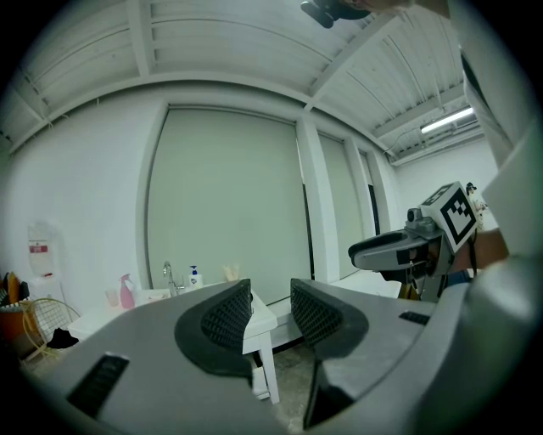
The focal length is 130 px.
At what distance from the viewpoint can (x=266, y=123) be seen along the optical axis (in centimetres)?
138.0

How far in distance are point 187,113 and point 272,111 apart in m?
0.995

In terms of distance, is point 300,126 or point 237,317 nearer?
point 237,317

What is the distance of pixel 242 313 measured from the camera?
99 mm

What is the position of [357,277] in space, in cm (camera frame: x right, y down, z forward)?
(104.3, 71.2, 129.0)

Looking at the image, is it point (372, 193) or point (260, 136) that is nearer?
point (260, 136)

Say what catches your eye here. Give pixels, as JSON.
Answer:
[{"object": "vanity", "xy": [103, 320]}]

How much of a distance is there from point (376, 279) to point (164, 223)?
7.263 ft

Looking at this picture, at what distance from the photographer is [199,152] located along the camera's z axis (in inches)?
40.76

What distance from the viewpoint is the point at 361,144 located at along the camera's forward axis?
6.694 feet

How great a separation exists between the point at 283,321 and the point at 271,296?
0.265 m

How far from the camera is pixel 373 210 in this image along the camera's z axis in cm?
217.0

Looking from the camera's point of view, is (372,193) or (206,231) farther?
(372,193)

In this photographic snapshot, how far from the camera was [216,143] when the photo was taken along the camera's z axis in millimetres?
1108

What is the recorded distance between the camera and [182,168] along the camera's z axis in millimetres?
962

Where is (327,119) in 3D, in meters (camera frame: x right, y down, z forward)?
(0.877, -1.538, 1.616)

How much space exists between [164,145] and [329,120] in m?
2.241

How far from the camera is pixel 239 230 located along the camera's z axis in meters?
1.107
